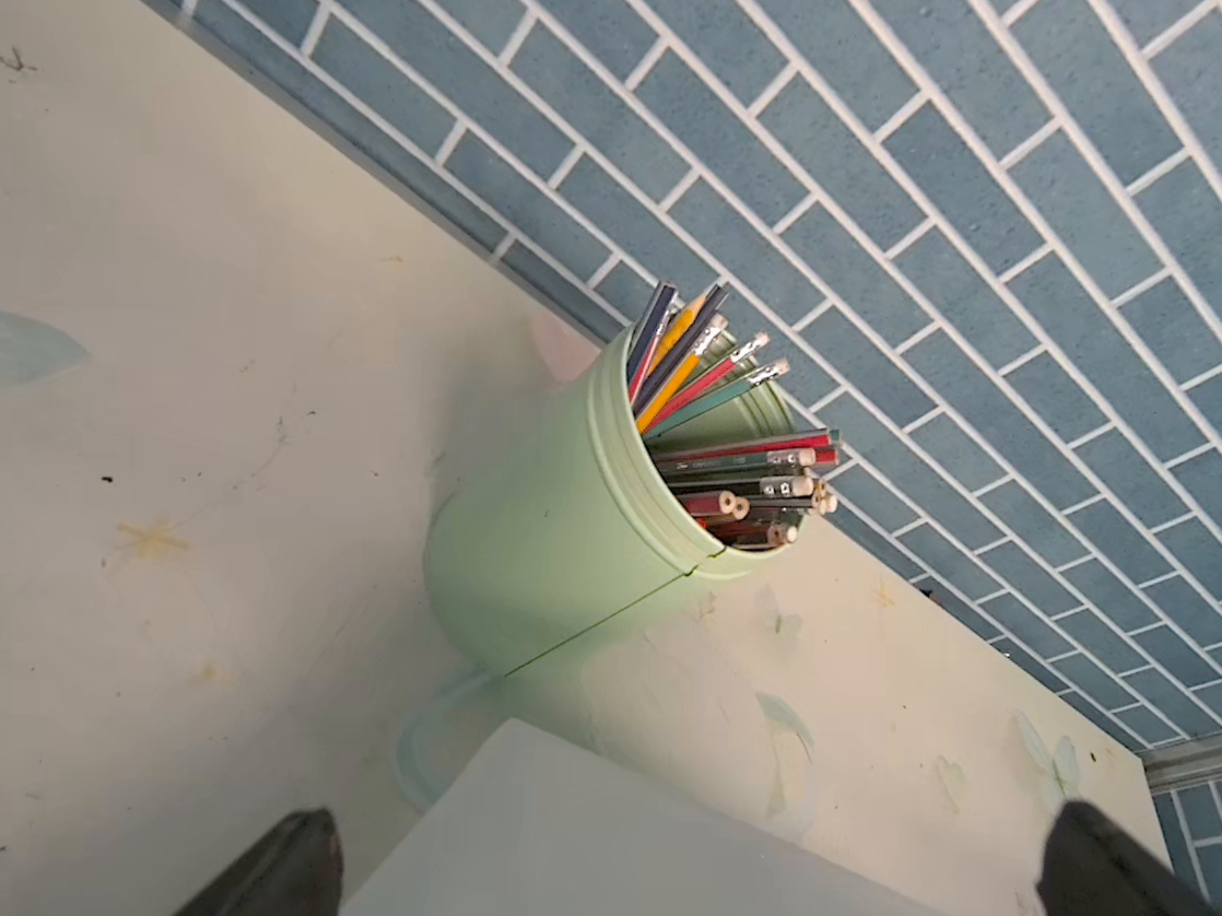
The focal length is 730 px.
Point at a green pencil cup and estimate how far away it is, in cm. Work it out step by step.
Pixel: (570, 549)
Edges: (509, 441), (631, 625)
Size in the image = √((631 − 509)² + (625 − 441)²) = 221 px
Physical size ≈ 8.8 cm
Distance = focal length × physical size ÷ size in the image = 730 × 8.8 ÷ 221 = 29.1 cm
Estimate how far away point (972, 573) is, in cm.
67.4
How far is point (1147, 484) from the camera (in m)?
0.57
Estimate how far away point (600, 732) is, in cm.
37.4
